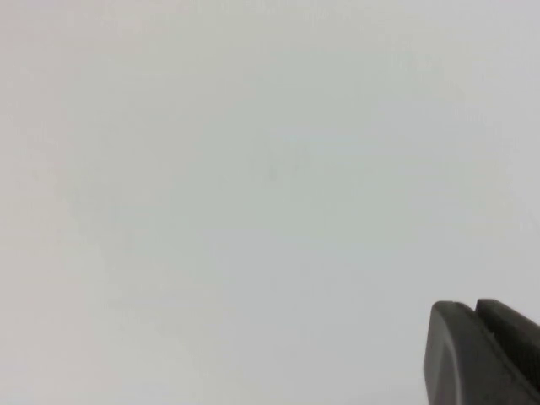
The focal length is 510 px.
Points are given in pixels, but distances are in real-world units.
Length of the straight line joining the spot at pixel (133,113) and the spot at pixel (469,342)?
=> My estimate is 32.8 cm.
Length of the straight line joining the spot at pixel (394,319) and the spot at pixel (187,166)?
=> My estimate is 18.5 cm.
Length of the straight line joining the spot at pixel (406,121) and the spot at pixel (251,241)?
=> My estimate is 13.9 cm.
